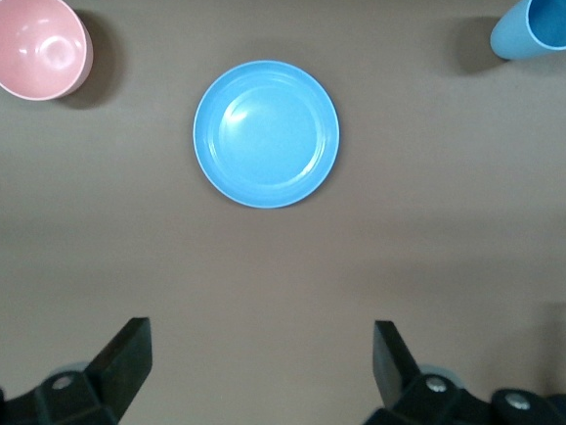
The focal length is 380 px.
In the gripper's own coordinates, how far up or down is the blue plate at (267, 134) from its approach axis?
It's 3.8 inches up.
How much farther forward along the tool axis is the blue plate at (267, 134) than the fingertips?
Looks like 15.0 inches.
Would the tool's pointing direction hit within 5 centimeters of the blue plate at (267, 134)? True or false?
false
